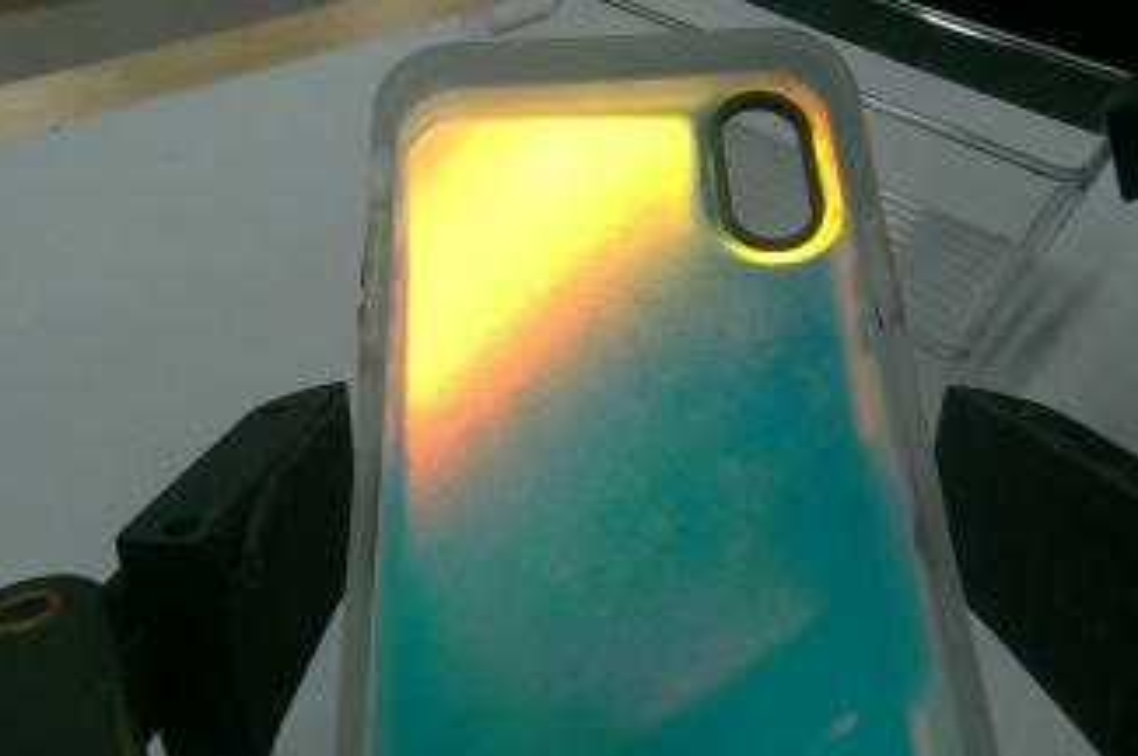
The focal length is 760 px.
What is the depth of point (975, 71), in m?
0.293
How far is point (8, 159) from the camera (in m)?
0.306
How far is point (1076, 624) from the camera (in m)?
0.076
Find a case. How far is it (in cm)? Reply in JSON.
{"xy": [660, 642], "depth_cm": 8.0}
